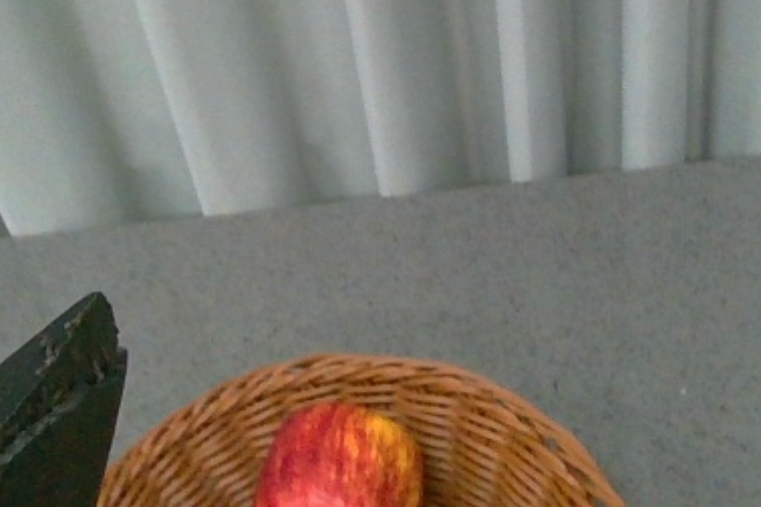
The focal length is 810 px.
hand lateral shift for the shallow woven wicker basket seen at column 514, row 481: right by 5 cm
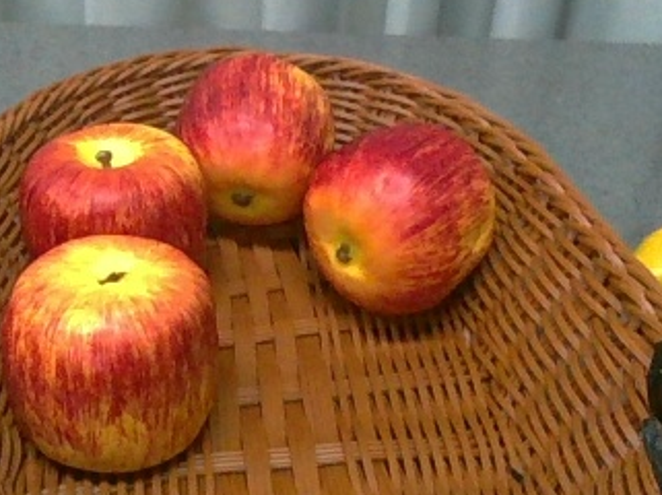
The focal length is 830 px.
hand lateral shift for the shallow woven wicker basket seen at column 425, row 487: right by 6 cm
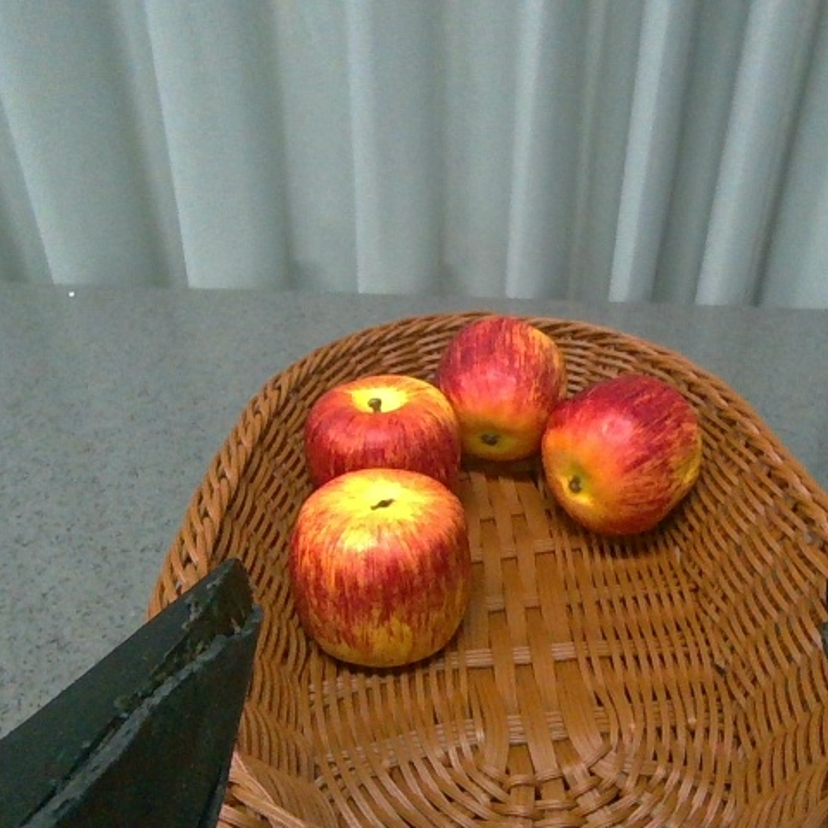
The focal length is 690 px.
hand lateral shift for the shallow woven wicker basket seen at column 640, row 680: right by 6 cm
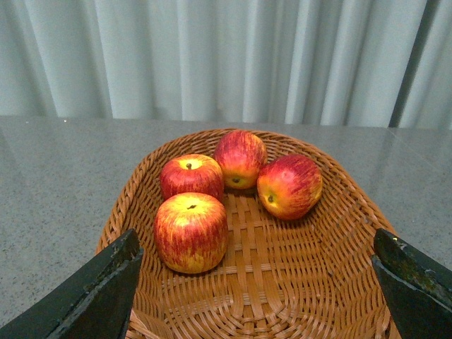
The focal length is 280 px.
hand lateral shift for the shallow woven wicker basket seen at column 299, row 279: right by 6 cm
